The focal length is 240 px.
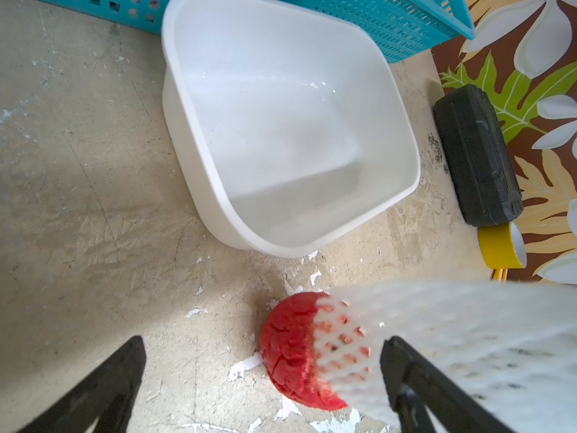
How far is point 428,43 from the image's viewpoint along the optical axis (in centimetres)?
38.3

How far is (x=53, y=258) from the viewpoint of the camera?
0.119 meters

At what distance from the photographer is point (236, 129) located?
8.16 inches

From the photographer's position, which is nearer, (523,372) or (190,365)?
(523,372)

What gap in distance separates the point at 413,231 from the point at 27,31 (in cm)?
43.4

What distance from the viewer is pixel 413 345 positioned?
0.373ft

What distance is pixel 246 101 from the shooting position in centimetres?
22.0

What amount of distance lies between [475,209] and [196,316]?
525 mm

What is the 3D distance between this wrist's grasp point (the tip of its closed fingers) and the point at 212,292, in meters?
0.088

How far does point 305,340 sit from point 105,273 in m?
0.124

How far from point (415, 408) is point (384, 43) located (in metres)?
0.395

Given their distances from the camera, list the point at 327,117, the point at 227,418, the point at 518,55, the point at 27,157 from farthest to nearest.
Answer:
1. the point at 518,55
2. the point at 327,117
3. the point at 227,418
4. the point at 27,157

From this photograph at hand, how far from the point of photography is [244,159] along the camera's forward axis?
0.679ft

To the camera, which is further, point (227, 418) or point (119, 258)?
point (227, 418)

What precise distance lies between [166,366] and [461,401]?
148 mm

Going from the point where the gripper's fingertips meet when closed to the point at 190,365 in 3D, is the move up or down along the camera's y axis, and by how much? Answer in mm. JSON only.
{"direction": "down", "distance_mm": 41}

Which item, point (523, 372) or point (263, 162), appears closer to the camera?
point (523, 372)

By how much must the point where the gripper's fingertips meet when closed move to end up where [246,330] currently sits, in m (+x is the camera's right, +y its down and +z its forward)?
(-0.023, 0.031, 0.087)

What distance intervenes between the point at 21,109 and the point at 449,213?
0.563m

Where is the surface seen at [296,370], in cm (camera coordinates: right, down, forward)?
(0.4, 8.5, 14.5)

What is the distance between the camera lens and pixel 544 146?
551 mm

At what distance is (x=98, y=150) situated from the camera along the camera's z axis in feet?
0.465

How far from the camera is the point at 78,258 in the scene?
126mm

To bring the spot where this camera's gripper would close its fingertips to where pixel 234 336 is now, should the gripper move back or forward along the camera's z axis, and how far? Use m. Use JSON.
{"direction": "forward", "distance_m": 0.080}

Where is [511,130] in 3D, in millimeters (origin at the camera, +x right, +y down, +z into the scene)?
(486, -177, 582)

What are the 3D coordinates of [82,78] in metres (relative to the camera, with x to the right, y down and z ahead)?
(-0.133, -0.083, 0.143)

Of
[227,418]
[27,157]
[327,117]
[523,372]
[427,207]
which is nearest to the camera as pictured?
[523,372]
